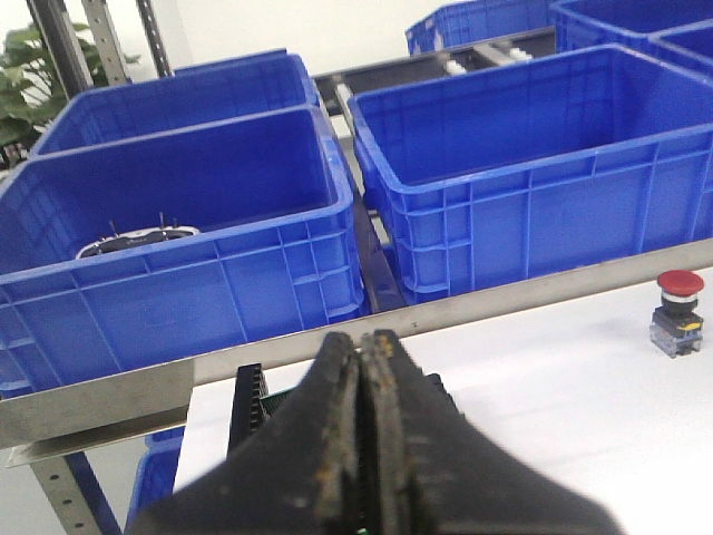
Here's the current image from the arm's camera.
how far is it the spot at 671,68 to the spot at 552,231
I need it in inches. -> Looks like 12.3 in.
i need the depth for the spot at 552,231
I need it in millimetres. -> 612 mm, roughly.
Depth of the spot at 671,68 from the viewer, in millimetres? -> About 726 mm from the camera.
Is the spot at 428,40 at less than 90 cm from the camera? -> No.
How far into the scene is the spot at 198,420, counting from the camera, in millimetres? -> Depth: 561 mm.
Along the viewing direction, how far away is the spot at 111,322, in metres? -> The depth is 0.569 m.
